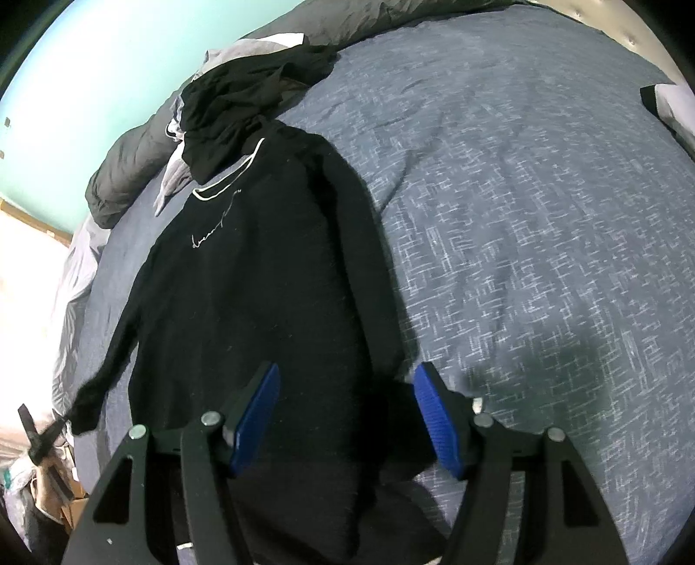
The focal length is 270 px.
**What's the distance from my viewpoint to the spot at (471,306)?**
The camera is separated from the spot at (471,306) by 0.185 meters.

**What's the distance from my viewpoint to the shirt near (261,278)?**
The camera is separated from the shirt near (261,278) by 0.238 meters.

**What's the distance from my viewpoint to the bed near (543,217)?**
The camera is separated from the bed near (543,217) by 0.173 meters.

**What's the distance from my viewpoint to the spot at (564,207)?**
The camera is separated from the spot at (564,207) by 0.165 meters.

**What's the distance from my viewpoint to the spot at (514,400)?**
The camera is separated from the spot at (514,400) by 0.148 meters.

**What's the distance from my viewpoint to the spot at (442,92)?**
The camera is separated from the spot at (442,92) by 0.274 meters.

